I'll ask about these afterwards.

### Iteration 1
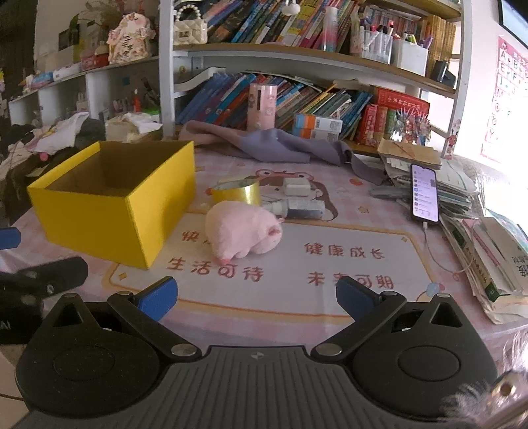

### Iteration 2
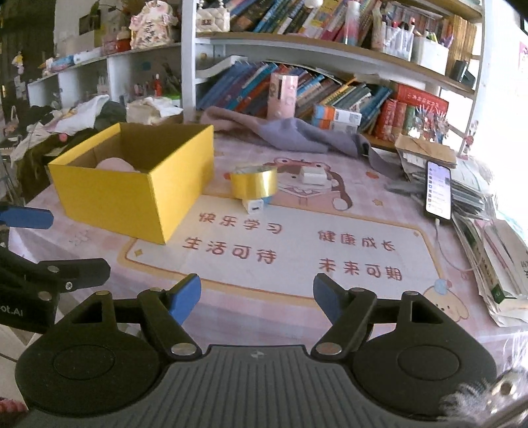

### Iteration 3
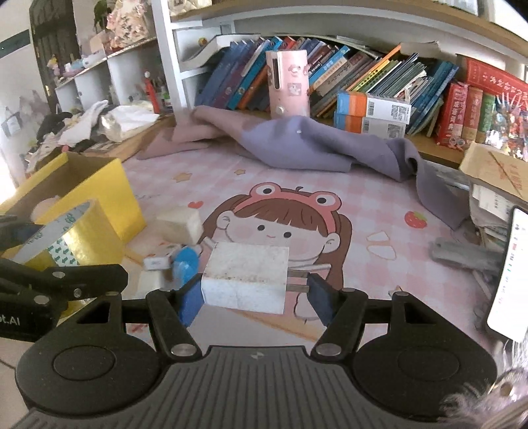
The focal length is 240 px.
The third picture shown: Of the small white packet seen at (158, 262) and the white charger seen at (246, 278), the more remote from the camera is the small white packet.
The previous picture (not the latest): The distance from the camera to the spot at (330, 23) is 21.5 inches.
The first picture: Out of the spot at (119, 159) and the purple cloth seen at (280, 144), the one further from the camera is the purple cloth seen at (280, 144).
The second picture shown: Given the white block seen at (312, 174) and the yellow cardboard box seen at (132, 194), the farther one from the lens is the white block.
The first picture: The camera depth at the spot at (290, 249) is 14.8 inches.
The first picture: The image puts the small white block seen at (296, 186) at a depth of 19.6 inches.
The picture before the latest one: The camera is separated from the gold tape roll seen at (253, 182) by 15.5 inches.
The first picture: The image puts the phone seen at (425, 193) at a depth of 18.3 inches.
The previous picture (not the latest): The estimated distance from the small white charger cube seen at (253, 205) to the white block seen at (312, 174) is 6.5 inches.
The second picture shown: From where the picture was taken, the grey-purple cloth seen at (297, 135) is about 24.8 inches away.
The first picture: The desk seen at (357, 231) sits 16.6 inches from the camera.
